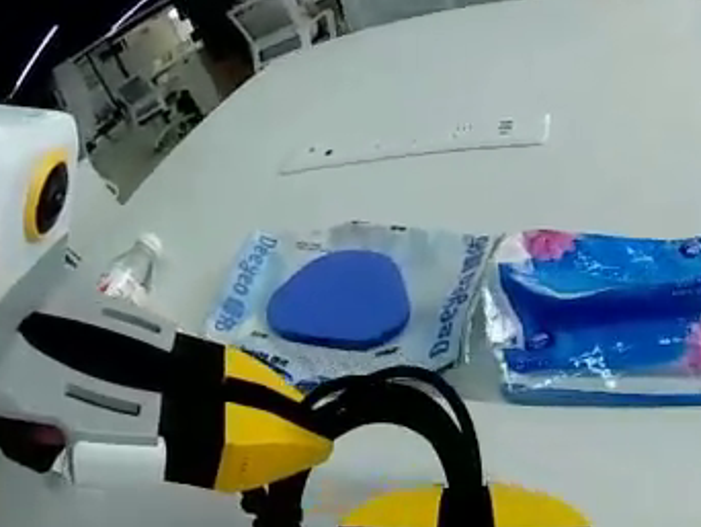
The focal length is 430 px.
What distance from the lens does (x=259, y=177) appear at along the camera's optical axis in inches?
20.55

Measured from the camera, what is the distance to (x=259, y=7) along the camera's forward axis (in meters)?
2.569

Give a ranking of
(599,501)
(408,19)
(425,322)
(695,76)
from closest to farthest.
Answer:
(599,501)
(425,322)
(695,76)
(408,19)

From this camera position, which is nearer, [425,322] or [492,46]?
[425,322]

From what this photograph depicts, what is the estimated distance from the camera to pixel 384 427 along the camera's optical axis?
22.1 centimetres

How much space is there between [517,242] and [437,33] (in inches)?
24.15

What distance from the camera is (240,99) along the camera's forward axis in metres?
0.905

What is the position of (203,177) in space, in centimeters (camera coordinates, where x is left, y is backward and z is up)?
(22.8, -62.6, 13.0)

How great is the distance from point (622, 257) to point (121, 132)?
538.9cm

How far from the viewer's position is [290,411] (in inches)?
6.31

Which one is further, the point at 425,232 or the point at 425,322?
the point at 425,232

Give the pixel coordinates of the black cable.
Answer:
[388, 400]

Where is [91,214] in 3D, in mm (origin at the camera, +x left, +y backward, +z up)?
(1305, -1849, 253)

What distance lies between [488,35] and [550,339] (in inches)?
22.74

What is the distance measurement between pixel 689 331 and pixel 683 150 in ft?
0.622

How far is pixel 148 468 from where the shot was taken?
0.357 ft

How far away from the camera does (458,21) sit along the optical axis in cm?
72.6

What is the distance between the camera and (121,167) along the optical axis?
4.189 meters
